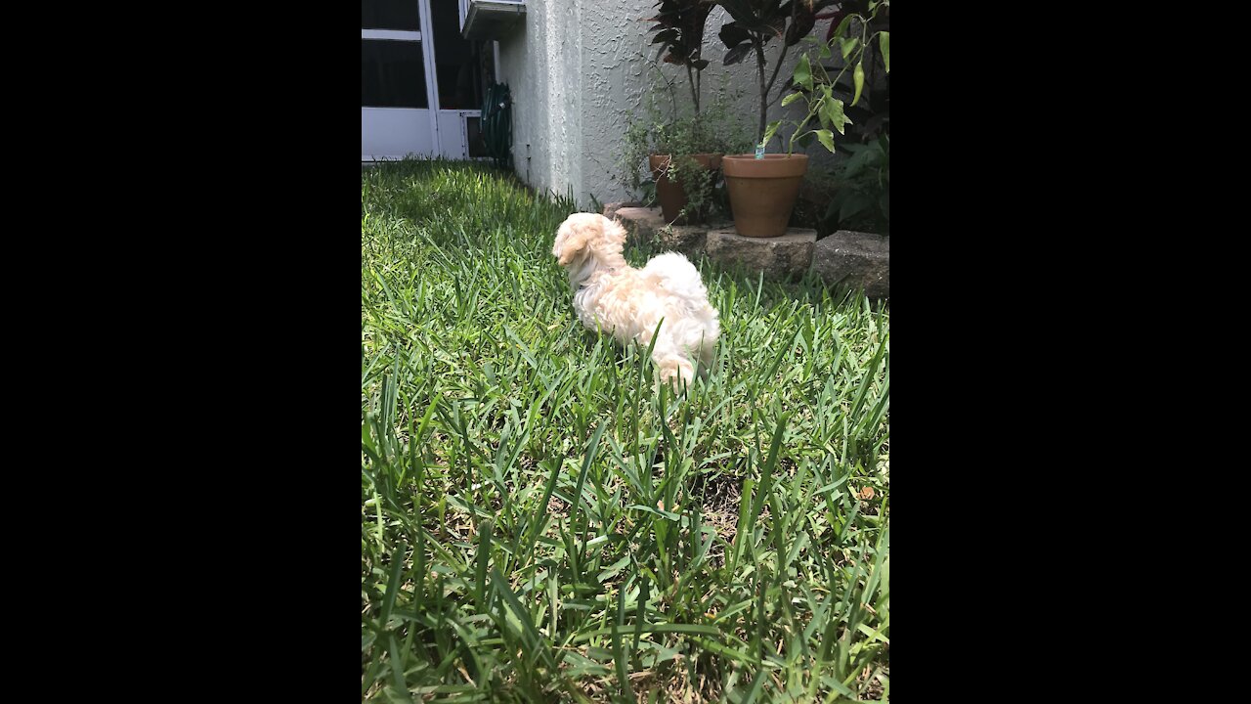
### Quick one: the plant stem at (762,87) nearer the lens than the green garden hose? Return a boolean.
True

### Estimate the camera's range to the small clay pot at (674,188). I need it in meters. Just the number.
2.48

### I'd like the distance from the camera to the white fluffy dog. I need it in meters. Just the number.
1.64

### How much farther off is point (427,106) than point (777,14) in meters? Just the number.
3.41

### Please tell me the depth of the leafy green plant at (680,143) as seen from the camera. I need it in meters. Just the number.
2.55

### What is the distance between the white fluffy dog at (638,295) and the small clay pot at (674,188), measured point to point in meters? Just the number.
0.94

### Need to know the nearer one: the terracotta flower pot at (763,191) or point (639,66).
terracotta flower pot at (763,191)

